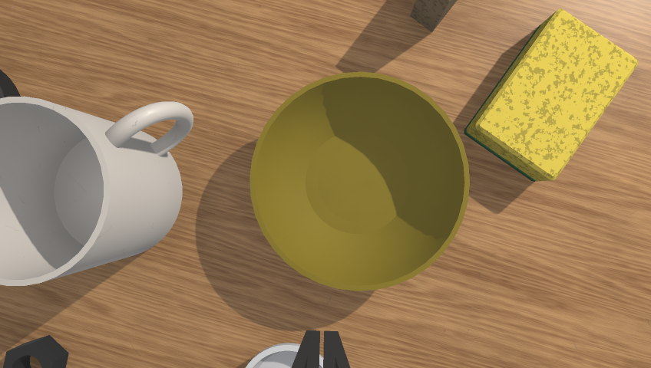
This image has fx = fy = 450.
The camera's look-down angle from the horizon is 88 degrees.
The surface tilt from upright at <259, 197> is 22 degrees.
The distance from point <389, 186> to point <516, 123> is 8.7 centimetres.
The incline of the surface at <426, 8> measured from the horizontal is 90 degrees.
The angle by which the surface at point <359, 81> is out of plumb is 21 degrees.
